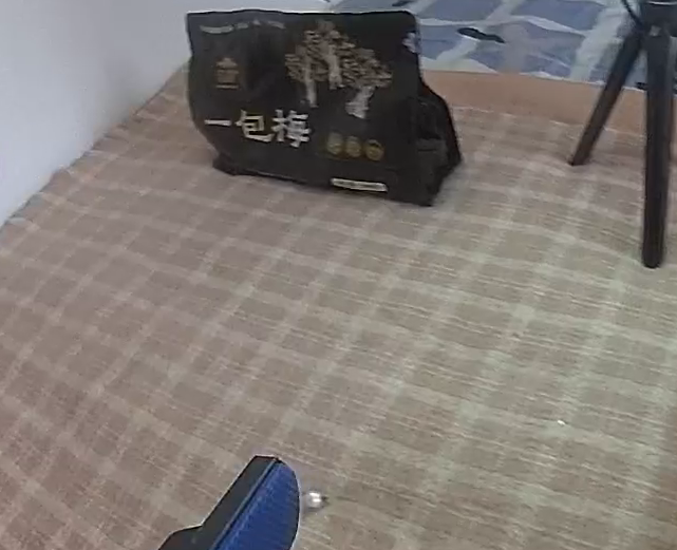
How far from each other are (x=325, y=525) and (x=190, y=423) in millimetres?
114

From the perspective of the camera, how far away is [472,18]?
0.836 metres

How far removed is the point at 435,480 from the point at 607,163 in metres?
0.316

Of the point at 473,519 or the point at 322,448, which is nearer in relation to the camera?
the point at 473,519

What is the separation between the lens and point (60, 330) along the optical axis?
1.555 feet

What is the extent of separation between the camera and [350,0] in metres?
1.034

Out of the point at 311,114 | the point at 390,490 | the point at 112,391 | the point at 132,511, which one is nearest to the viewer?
the point at 390,490

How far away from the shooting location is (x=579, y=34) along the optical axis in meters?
0.746

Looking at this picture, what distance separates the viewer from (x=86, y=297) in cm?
49.7

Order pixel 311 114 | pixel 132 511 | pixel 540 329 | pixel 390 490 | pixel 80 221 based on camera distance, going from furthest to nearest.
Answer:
pixel 80 221 > pixel 311 114 > pixel 540 329 > pixel 132 511 > pixel 390 490

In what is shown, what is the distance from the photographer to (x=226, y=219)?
0.535 metres

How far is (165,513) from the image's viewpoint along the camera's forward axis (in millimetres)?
336

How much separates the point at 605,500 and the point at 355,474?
128 mm

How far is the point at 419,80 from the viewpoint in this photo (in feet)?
1.437

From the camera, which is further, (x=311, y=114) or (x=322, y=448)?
(x=311, y=114)

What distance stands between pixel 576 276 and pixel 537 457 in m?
0.142

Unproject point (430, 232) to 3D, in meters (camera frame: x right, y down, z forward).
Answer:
(0.066, -0.030, 0.466)

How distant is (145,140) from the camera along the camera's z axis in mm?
685

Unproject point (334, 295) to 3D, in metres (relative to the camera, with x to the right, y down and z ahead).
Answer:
(-0.003, 0.013, 0.437)

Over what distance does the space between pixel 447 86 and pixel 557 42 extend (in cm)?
19.2

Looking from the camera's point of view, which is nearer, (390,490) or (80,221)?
(390,490)

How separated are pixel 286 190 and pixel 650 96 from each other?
30.2 centimetres

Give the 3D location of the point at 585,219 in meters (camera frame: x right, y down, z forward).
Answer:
(0.177, -0.041, 0.443)
